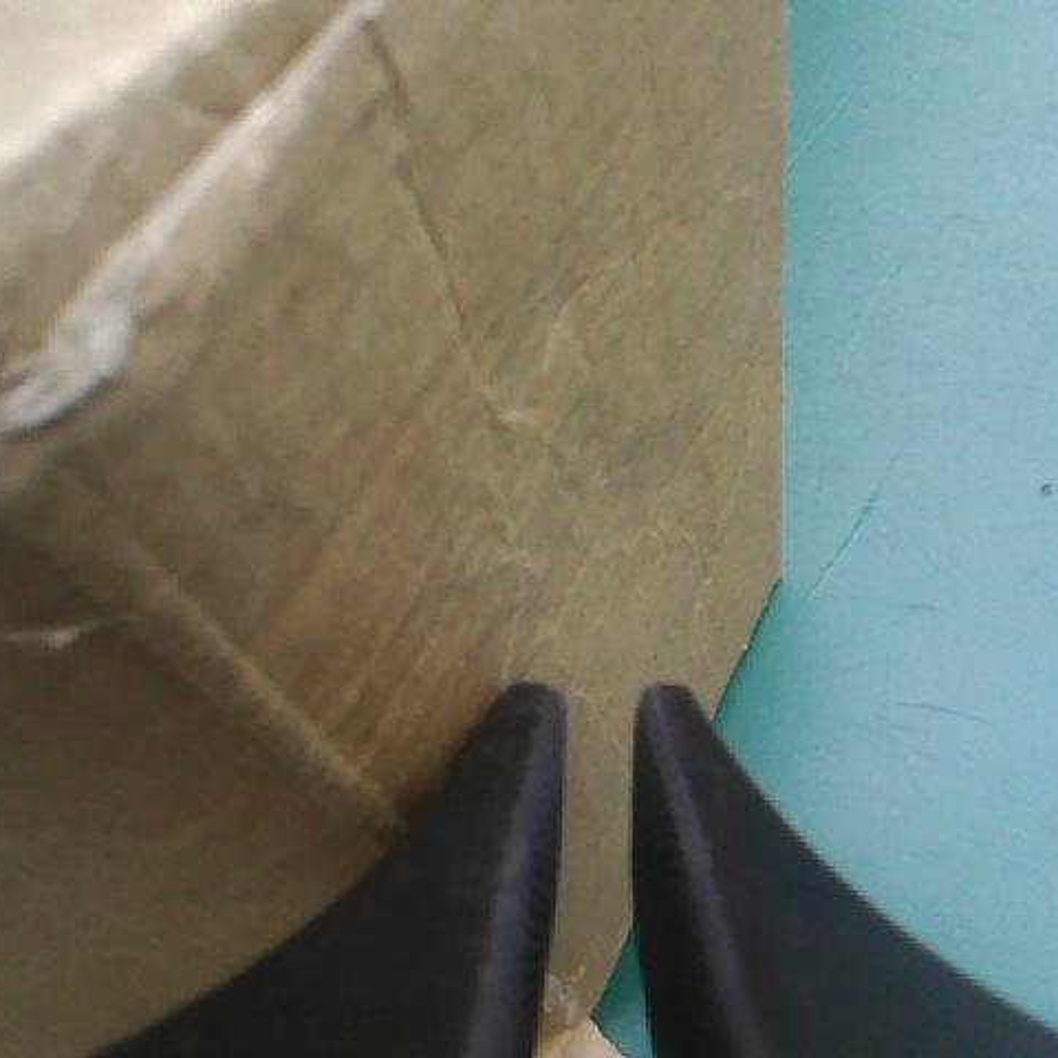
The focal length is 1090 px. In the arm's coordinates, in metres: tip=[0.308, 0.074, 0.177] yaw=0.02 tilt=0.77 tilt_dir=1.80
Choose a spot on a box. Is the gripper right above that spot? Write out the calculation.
Box: pixel (598, 419)
Going straight down, the gripper lands at: (689, 839)
Gap right in the picture ≈ 0.003 m
Gap up in the picture ≈ 0.035 m
Picture right, in the arm's axes = (cos(yaw), sin(yaw)) = (cos(0.02), sin(0.02)) = (1.000, 0.020)
Picture up, in the arm's axes = (-sin(yaw), cos(yaw)) = (-0.020, 1.000)
Move = gap right × picture right + gap up × picture up = 0.003 × (1.000, 0.020) + 0.035 × (-0.020, 1.000) = (0.002, 0.035) m
Target = tip + move = (0.308, 0.074) + (0.002, 0.035) = (0.310, 0.109) m
Length of the move = √(0.002² + 0.035²) = 0.035 m
Lined up (within 0.02 m)? 0.035 ≥ 0.02, so no
